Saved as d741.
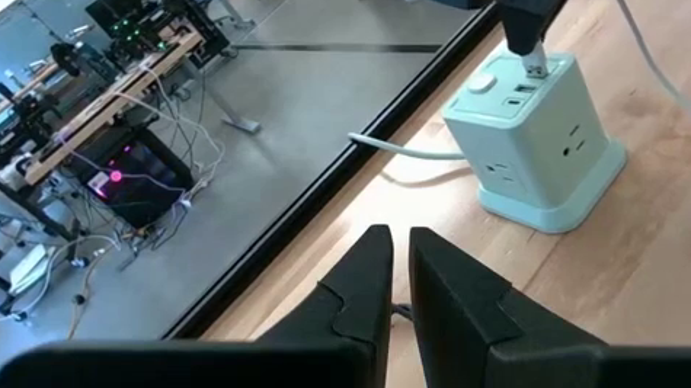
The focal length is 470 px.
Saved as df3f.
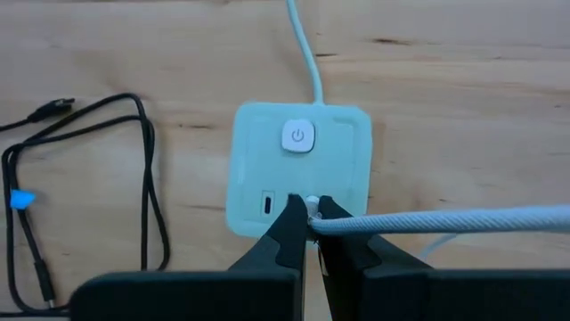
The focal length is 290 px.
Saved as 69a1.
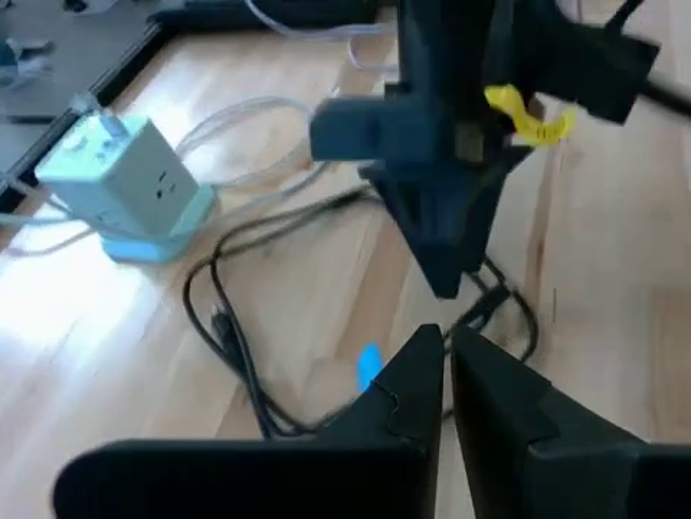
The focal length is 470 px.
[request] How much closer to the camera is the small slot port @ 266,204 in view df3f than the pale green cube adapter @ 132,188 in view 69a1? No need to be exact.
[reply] 185 millimeters
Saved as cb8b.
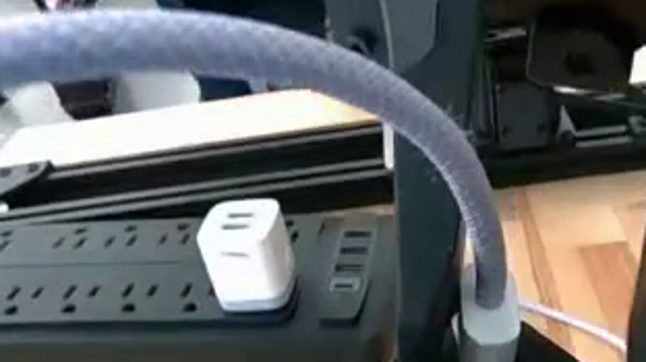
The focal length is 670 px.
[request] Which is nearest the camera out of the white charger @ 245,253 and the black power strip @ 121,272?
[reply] The white charger
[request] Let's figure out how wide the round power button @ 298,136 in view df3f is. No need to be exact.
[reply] 15 millimeters
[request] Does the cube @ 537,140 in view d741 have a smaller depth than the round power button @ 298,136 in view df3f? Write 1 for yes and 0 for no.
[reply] 0
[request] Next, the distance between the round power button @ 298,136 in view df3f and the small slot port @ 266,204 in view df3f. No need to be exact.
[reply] 35 millimeters
